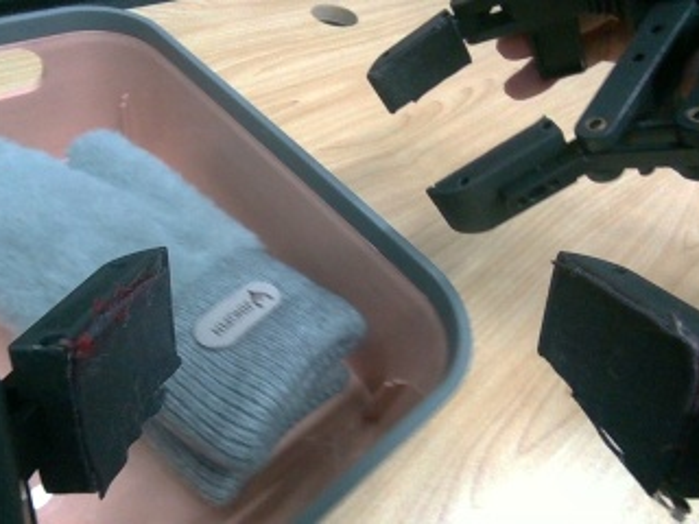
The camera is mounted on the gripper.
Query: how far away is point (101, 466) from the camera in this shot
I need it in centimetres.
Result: 6.8 centimeters
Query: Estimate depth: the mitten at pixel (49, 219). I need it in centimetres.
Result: 17.4 centimeters
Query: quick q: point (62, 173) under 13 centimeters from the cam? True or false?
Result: false
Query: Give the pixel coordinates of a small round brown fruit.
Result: no small round brown fruit in view
